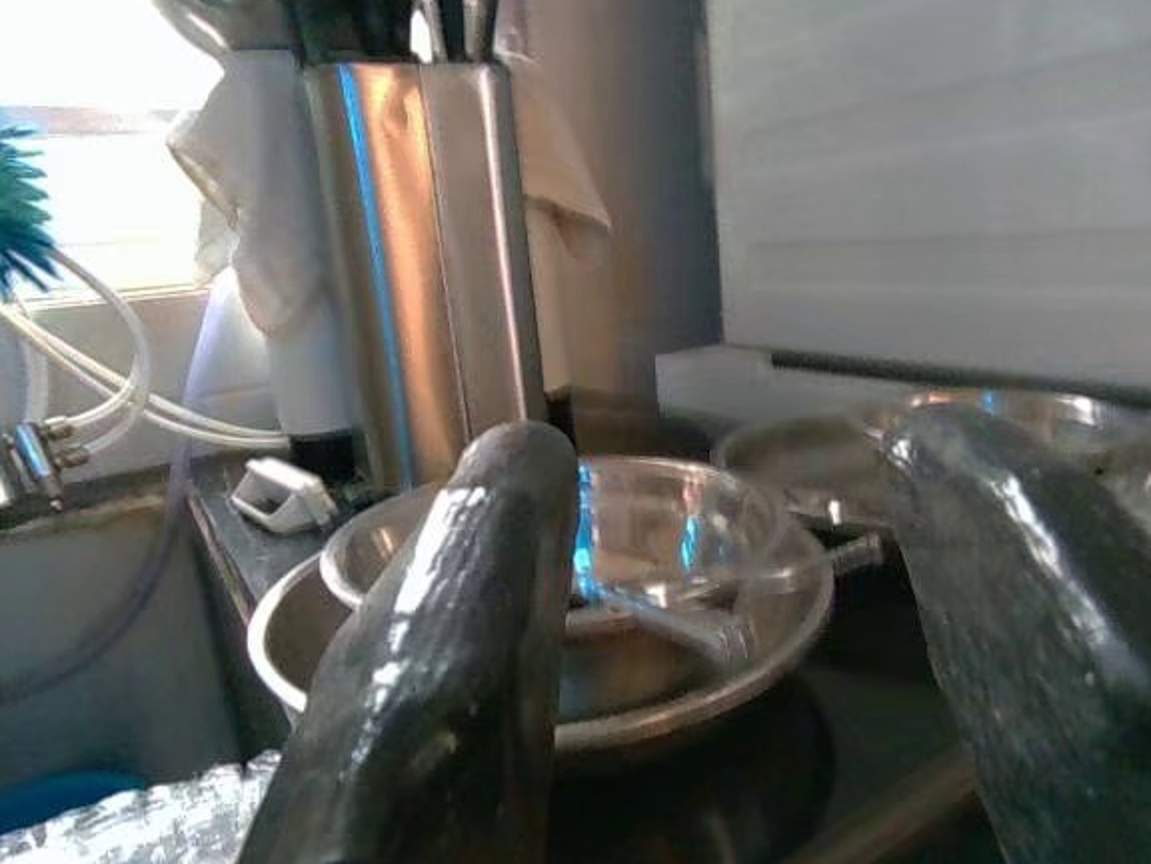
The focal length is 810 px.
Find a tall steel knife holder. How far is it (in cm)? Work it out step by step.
Position in the image: (418, 155)
Edge pixels: (338, 280), (525, 252)
Apparent size = sqrt((525 - 338)^2 + (280 - 252)^2) = 189 px
True size: about 10.2 cm
Depth = focal length * true size / apparent size = 810 * 10.2 / 189 = 43.7 cm
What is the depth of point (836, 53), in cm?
51.2
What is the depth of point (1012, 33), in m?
0.42
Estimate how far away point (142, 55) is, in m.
0.55
